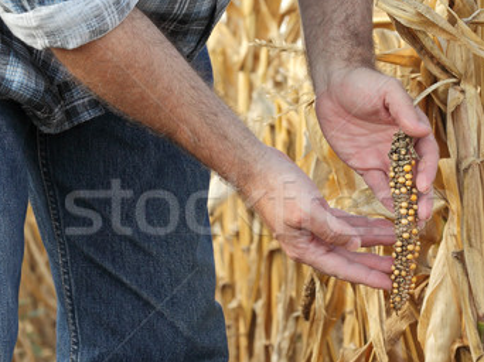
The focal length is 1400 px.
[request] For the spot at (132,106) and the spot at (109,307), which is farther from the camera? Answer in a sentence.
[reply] That would be the spot at (109,307).
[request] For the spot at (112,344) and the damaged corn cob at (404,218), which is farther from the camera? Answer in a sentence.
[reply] That would be the spot at (112,344).
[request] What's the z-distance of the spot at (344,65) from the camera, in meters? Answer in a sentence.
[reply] It's 1.57 m away.
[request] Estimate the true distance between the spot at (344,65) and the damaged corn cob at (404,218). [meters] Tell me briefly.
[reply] Straight line: 0.22 m.
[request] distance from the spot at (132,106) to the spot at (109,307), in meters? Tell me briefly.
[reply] Looks like 0.37 m.
